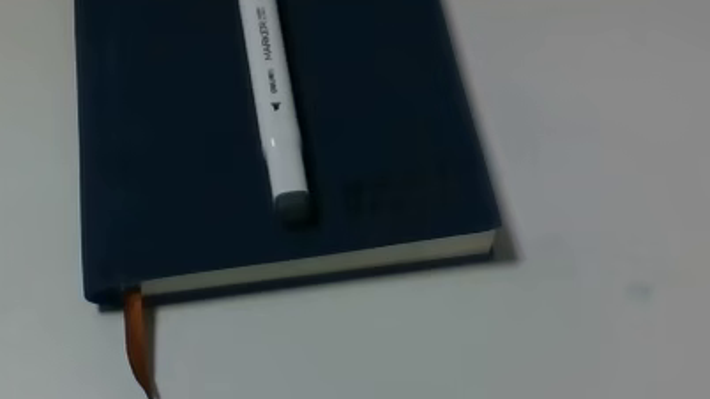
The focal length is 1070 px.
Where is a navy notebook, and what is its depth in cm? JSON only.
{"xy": [181, 223], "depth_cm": 40.2}
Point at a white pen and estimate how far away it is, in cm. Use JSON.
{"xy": [274, 108], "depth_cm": 41.0}
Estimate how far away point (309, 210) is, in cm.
39.9
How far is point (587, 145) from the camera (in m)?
0.433
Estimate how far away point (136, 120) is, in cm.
43.0
